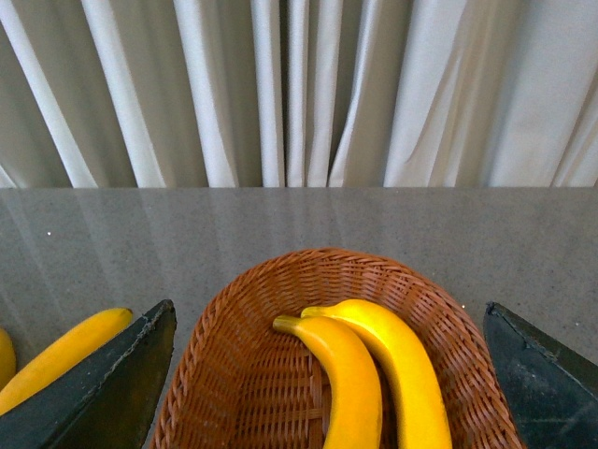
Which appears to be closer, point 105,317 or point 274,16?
point 105,317

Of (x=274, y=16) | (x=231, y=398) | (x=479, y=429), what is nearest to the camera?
(x=479, y=429)

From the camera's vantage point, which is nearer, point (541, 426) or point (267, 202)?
point (541, 426)

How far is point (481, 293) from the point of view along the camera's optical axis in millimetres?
435

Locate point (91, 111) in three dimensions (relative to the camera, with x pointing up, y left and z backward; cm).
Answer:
(19.8, 35.2, -62.5)

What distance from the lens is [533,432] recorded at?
82mm

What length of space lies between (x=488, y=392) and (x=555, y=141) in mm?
493

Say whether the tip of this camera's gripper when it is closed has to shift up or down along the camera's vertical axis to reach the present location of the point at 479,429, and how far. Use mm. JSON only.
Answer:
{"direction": "down", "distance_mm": 120}

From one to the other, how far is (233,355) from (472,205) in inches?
18.15

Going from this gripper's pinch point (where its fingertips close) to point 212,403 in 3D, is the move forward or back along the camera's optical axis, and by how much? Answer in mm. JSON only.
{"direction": "forward", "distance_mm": 190}

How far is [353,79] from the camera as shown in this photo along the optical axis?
55.3 cm

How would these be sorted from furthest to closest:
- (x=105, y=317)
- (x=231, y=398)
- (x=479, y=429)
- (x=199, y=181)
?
(x=199, y=181) → (x=105, y=317) → (x=231, y=398) → (x=479, y=429)

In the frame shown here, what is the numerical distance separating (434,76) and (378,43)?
0.09m

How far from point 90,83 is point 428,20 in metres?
0.52

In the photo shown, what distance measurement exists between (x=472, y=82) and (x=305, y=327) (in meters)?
0.46

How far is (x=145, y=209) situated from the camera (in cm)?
61.2

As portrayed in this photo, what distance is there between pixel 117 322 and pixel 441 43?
0.52m

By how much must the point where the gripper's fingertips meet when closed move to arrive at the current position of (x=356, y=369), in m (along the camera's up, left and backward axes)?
(-0.085, -0.036, -0.182)

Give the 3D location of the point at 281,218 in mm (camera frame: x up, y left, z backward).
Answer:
(16, 27, -580)

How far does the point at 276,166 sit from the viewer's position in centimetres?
62.6

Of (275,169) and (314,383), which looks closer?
(314,383)

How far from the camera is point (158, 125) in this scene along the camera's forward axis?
0.61m

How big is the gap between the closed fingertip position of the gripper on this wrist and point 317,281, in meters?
0.30

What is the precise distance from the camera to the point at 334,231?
0.55 meters

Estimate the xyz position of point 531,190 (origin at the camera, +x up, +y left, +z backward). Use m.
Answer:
(0.067, -0.404, -0.643)

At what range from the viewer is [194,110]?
0.62 meters

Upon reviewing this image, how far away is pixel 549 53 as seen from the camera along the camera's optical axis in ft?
1.70
